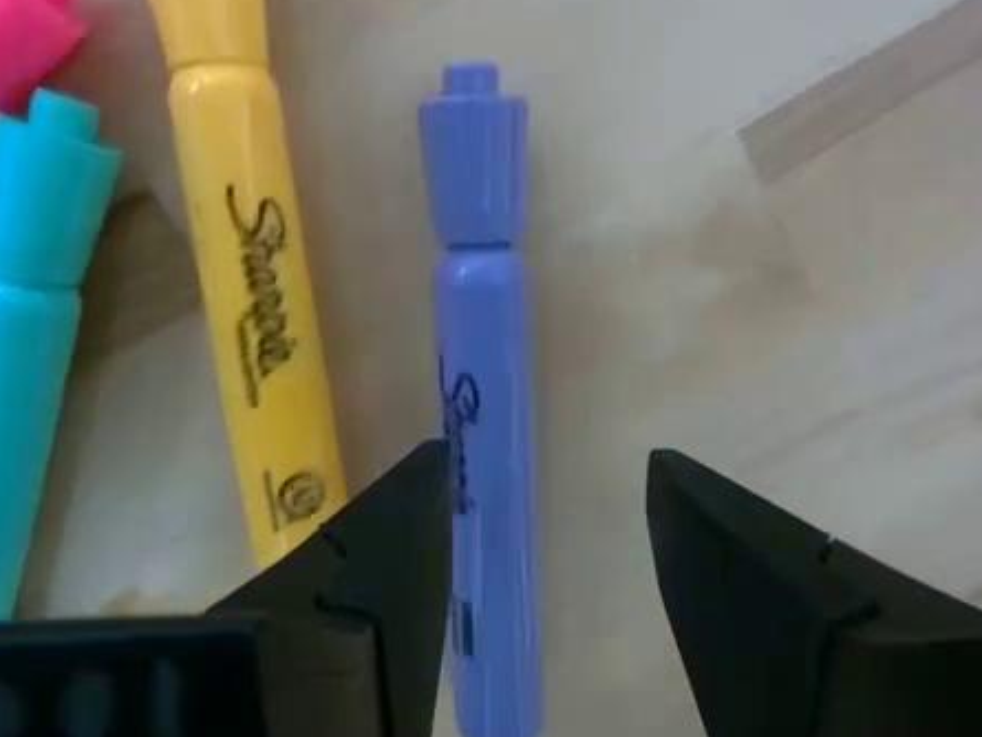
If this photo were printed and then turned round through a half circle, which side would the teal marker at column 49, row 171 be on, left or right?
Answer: Right
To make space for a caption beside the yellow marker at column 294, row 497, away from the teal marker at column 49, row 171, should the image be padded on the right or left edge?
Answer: Right
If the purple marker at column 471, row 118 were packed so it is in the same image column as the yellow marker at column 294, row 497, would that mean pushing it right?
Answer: No
